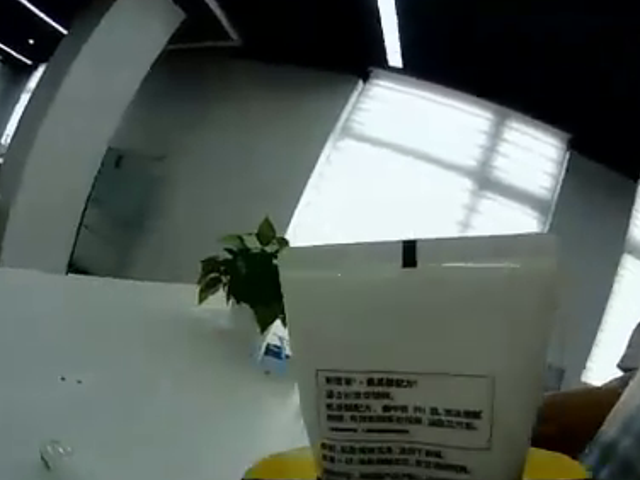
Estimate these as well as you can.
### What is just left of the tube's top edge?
It is a plant with green leaves.

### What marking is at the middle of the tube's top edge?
There is a small black vertical mark there.

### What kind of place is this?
An indoor room with large, bright windows

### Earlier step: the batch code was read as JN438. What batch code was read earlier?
The batch code was JN438.

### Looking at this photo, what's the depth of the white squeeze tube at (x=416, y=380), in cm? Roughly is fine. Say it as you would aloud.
six centimetres

